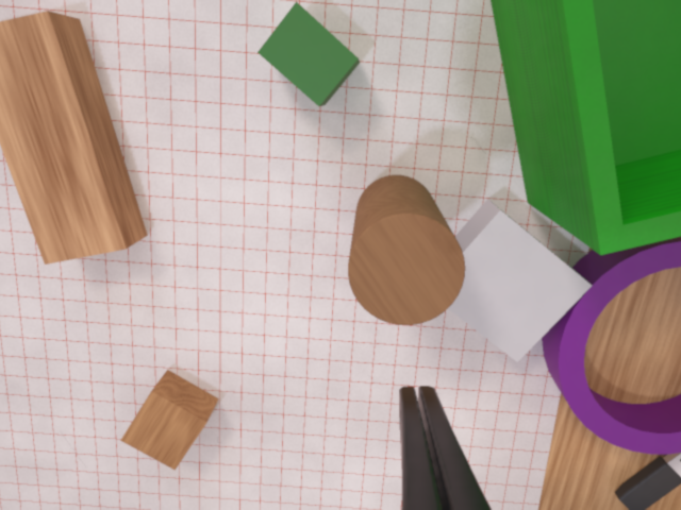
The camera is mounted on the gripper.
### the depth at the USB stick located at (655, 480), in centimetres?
26.2

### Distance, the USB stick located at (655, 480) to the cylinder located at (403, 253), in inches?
7.9

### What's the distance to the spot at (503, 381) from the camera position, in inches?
10.2

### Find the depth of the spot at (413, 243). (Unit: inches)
6.3

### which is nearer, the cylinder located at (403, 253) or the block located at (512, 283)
cylinder

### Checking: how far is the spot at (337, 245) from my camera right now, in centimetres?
24.5

